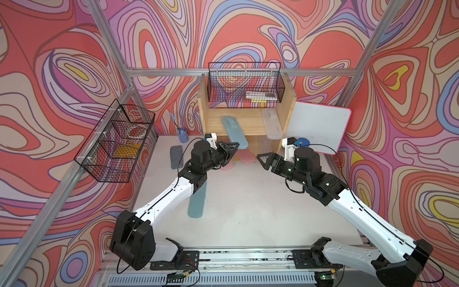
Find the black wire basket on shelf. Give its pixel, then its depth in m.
(245, 81), 0.982 m
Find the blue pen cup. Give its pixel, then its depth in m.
(183, 133), 1.127 m
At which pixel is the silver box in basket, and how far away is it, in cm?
(255, 96), 83.3 cm
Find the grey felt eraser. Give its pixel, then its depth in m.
(176, 151), 1.105 m
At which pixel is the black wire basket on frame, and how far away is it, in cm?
(110, 154), 75.0 cm
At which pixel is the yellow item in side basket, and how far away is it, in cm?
(130, 150), 72.6 cm
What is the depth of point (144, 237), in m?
0.40
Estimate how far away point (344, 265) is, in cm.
57.5
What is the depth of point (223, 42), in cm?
83.7
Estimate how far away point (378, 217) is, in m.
0.44
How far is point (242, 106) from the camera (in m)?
1.11
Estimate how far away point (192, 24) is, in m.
0.78
